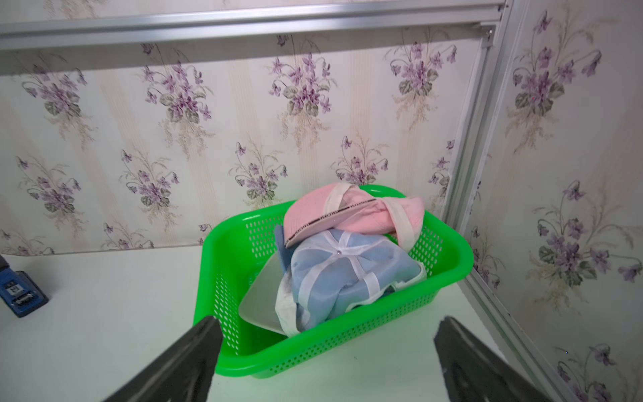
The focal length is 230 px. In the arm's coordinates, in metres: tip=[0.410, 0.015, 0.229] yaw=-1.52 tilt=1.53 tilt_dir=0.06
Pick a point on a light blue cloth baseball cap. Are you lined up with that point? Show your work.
Light blue cloth baseball cap: at (348, 275)
Where the gripper would land, going straight down: below the picture
Offset right in the picture ≈ 0.022 m
Offset up in the picture ≈ 0.138 m
Picture right, in the arm's axes = (cos(yaw), sin(yaw)) = (cos(-1.52), sin(-1.52)) = (0.051, -0.999)
Picture up, in the arm's axes = (-sin(yaw), cos(yaw)) = (0.999, 0.051)
Move = offset right × picture right + offset up × picture up = 0.022 × (0.051, -0.999) + 0.138 × (0.999, 0.051) = (0.139, -0.015) m
New position = tip + move = (0.410, 0.015) + (0.139, -0.015) = (0.549, 0.000) m
Distance to move = √(0.139² + (-0.015)²) = 0.140 m
Lined up (within 0.02 m)? 0.140 ≥ 0.02, so no
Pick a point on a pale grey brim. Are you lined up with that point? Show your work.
Pale grey brim: at (260, 306)
Where the gripper would land, going straight down: below the picture
Offset right in the picture ≈ -0.111 m
Offset up in the picture ≈ 0.175 m
Picture right, in the arm's axes = (cos(yaw), sin(yaw)) = (cos(-1.52), sin(-1.52)) = (0.051, -0.999)
Picture up, in the arm's axes = (-sin(yaw), cos(yaw)) = (0.999, 0.051)
Move = offset right × picture right + offset up × picture up = -0.111 × (0.051, -0.999) + 0.175 × (0.999, 0.051) = (0.169, 0.120) m
New position = tip + move = (0.410, 0.015) + (0.169, 0.120) = (0.579, 0.135) m
Distance to move = √(0.169² + 0.120²) = 0.207 m
Lined up (within 0.02 m)? 0.207 ≥ 0.02, so no
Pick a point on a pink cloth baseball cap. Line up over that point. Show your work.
Pink cloth baseball cap: at (361, 217)
Where the gripper would land, going straight down: below the picture
Offset right in the picture ≈ 0.048 m
Offset up in the picture ≈ 0.221 m
Picture right, in the arm's axes = (cos(yaw), sin(yaw)) = (cos(-1.52), sin(-1.52)) = (0.051, -0.999)
Picture up, in the arm's axes = (-sin(yaw), cos(yaw)) = (0.999, 0.051)
Move = offset right × picture right + offset up × picture up = 0.048 × (0.051, -0.999) + 0.221 × (0.999, 0.051) = (0.223, -0.037) m
New position = tip + move = (0.410, 0.015) + (0.223, -0.037) = (0.633, -0.022) m
Distance to move = √(0.223² + (-0.037)²) = 0.226 m
Lined up already (within 0.02 m)? 0.226 ≥ 0.02, so no
